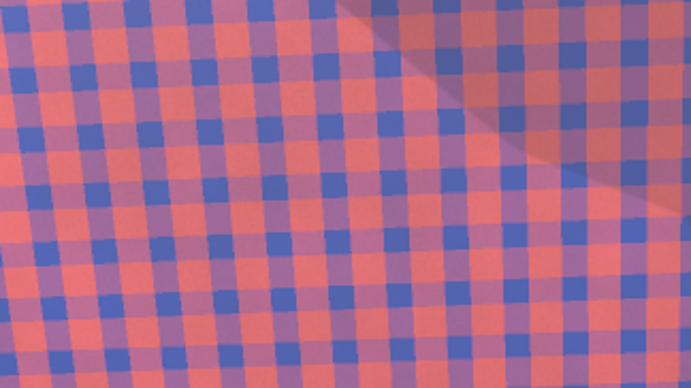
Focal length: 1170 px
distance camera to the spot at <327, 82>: 0.242 metres
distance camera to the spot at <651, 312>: 0.250 metres
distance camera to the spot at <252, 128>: 0.245 metres
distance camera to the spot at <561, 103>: 0.240 metres
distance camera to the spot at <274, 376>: 0.260 metres
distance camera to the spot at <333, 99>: 0.243 metres
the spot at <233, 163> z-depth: 0.248 metres
